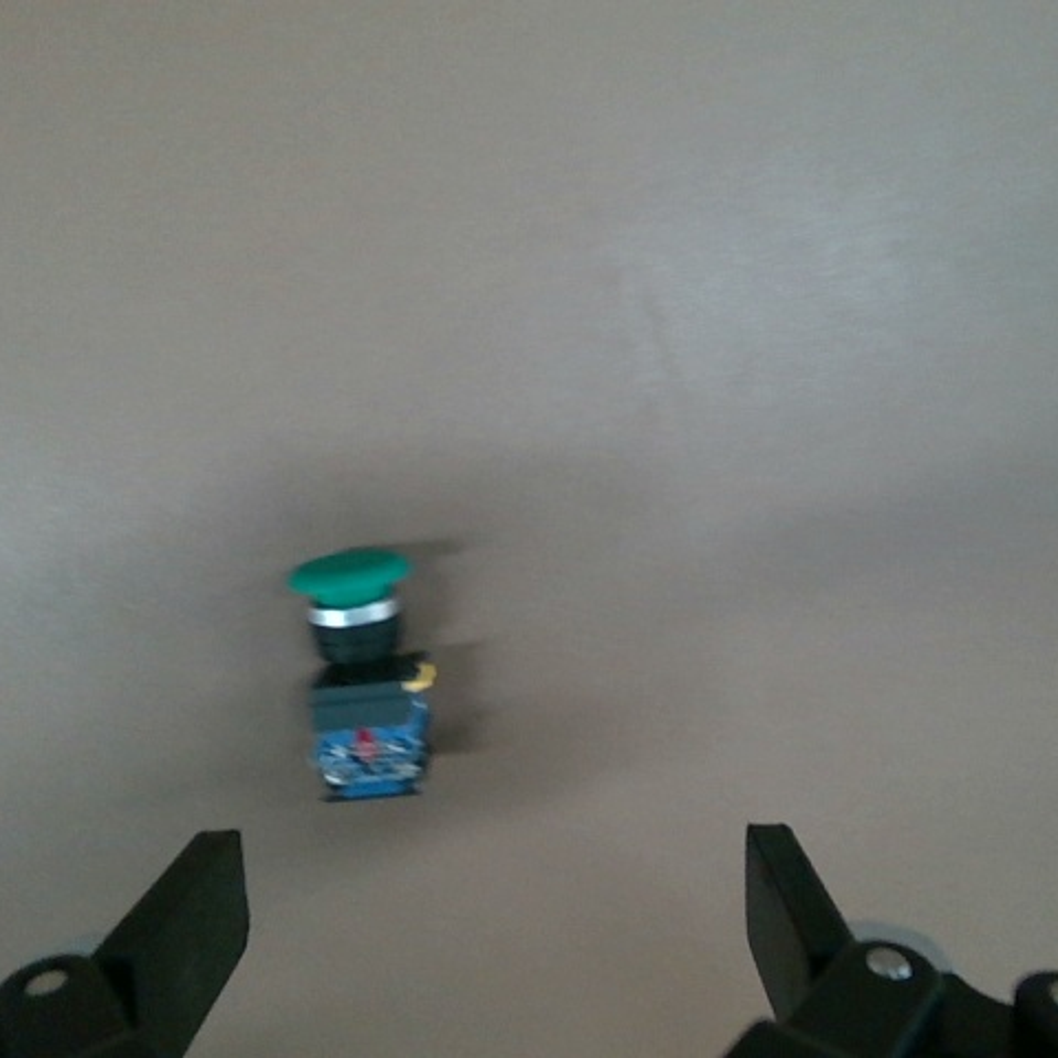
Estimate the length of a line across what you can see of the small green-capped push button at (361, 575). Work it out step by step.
True size ≈ 3.8 cm
Opposite edges: (290, 590), (411, 566)
Size in pixels = sqrt((411 - 290)^2 + (590 - 566)^2) = 123 px
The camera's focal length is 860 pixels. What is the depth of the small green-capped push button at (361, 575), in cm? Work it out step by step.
Depth = focal length * true size / size in pixels = 860 * 3.8 / 123 = 26.6 cm
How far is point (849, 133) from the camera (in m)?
0.279
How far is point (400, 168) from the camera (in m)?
0.278
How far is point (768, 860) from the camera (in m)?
0.133
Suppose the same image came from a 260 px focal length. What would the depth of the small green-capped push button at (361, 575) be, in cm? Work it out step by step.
Depth = focal length * true size / size in pixels = 260 * 3.8 / 123 = 8.0 cm
